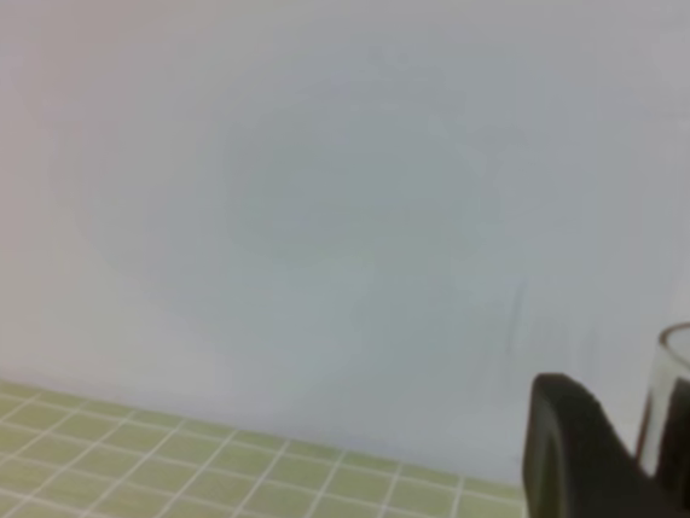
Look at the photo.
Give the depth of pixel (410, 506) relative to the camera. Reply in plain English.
Pixel (410, 506) is at a depth of 53.2 cm.
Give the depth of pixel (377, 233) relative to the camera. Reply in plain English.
Pixel (377, 233) is at a depth of 55.1 cm.
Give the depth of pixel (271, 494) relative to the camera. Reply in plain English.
Pixel (271, 494) is at a depth of 53.7 cm.
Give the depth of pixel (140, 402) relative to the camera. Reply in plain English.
Pixel (140, 402) is at a depth of 65.4 cm.
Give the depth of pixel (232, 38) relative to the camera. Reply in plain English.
Pixel (232, 38) is at a depth of 54.3 cm.
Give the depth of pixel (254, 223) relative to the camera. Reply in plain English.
Pixel (254, 223) is at a depth of 57.8 cm.
